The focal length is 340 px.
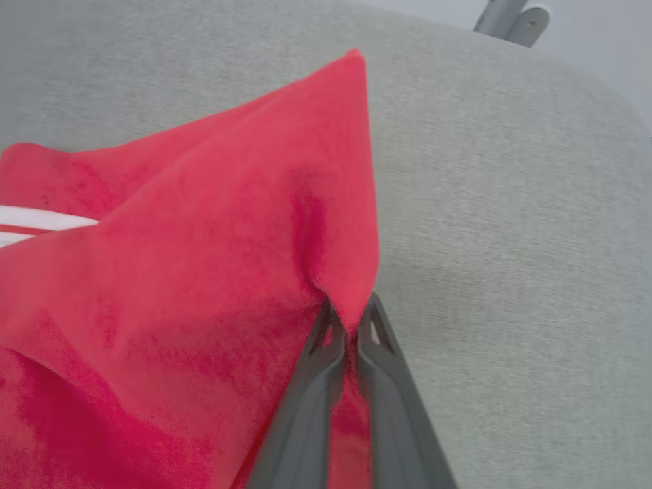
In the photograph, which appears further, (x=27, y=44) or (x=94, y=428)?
(x=27, y=44)

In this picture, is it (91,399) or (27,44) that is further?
(27,44)

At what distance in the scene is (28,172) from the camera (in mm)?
197

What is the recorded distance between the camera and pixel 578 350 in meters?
0.20

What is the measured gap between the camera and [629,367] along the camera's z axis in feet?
0.64

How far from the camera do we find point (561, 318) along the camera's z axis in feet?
0.69

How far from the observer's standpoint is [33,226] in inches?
7.40

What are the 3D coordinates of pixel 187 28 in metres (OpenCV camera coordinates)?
(-0.103, -0.161, 0.251)

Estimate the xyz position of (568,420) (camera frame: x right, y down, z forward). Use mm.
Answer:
(150, 109, 196)

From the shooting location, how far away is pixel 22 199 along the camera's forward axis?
0.19 meters

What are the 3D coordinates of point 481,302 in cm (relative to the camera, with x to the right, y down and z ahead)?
(10.2, 3.8, 21.3)

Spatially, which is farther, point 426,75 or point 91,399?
point 426,75

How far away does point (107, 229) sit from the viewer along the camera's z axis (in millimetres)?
181

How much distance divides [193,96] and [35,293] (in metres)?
0.15

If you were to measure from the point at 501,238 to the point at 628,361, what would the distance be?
0.354ft

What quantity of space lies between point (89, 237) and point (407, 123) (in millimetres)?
207

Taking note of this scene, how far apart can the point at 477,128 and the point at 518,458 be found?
0.21m

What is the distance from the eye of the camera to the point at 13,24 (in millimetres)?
239

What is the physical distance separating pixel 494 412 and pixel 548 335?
0.203ft

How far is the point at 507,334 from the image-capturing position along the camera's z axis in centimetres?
20.9

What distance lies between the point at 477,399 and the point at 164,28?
1.099 ft
